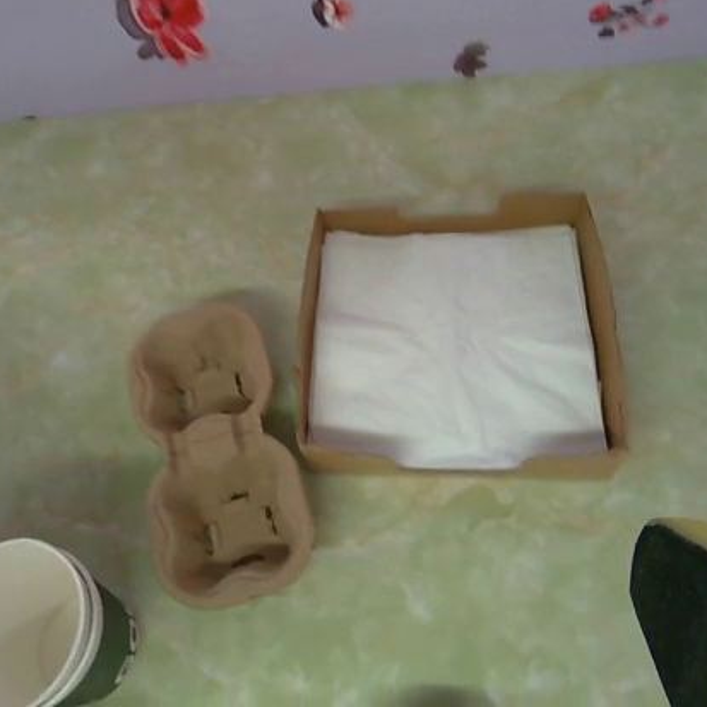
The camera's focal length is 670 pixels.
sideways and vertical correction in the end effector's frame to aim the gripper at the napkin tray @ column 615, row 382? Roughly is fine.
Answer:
Right 211 mm; down 161 mm
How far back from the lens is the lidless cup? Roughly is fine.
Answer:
432 mm
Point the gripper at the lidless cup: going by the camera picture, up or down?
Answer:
Down
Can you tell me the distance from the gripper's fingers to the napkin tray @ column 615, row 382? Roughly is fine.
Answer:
402 mm
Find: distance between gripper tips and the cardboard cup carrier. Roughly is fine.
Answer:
369 mm
